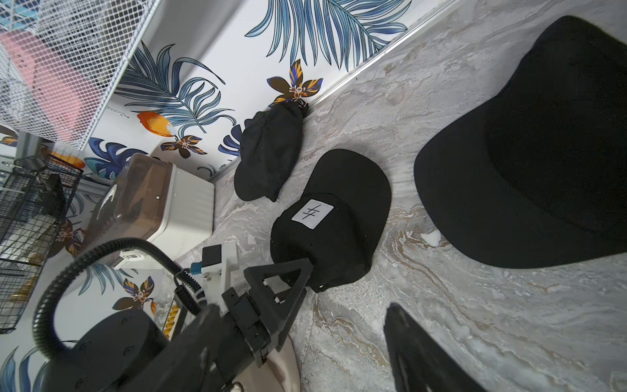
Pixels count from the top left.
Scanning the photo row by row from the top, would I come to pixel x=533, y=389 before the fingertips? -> No.
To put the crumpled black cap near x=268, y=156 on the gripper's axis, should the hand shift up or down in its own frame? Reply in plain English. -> In the gripper's own frame, the vertical direction toward the crumpled black cap near x=268, y=156 is down.
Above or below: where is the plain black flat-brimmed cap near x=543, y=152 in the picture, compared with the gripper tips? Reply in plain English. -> In the picture, the plain black flat-brimmed cap near x=543, y=152 is above the gripper tips.
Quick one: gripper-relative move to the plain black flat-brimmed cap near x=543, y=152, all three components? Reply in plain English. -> Shift 8.2 in right, 1.2 in up and 4.9 in forward.
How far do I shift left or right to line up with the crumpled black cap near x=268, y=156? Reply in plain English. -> That's 2.9 in left.
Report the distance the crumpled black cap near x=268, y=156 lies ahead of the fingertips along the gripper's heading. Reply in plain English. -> 14.0 in more.
